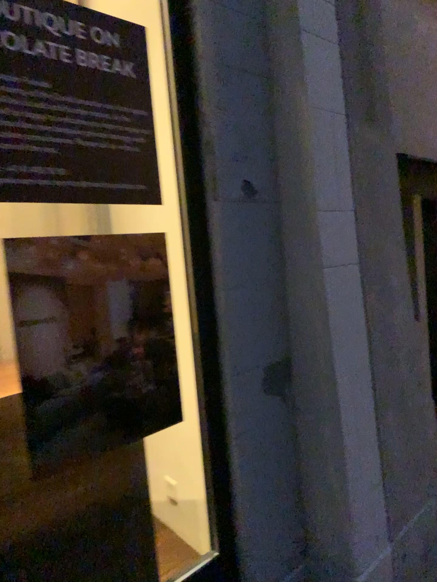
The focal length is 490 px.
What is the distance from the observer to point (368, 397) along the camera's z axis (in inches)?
74.3

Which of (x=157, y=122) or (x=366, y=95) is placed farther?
(x=366, y=95)

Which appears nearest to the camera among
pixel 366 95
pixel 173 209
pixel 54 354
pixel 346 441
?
pixel 54 354

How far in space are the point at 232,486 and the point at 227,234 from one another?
2.82 feet

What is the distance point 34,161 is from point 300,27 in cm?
105

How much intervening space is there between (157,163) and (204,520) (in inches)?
47.6

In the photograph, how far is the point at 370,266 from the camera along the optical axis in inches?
81.0

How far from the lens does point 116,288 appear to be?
1365 mm

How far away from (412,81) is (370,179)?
1.79 meters

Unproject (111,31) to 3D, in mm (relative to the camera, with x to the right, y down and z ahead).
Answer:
(-298, -711, 1364)

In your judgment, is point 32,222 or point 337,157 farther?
point 337,157

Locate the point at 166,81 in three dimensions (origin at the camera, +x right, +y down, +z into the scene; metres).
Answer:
(-0.16, -0.64, 1.53)

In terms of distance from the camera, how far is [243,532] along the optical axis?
1.67 meters

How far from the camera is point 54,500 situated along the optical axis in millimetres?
1284

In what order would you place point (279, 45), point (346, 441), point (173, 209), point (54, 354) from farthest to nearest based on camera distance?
point (346, 441), point (279, 45), point (173, 209), point (54, 354)

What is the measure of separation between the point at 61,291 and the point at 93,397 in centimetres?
31

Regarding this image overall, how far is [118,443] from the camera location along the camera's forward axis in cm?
139

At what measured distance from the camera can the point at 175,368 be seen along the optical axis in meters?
1.69

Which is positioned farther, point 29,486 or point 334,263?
point 334,263

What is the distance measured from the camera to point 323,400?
1.75 meters

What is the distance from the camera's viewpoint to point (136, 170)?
55.4 inches

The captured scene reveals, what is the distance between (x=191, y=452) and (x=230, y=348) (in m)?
0.43

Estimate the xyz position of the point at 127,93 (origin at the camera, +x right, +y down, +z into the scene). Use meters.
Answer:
(-0.26, -0.55, 1.40)
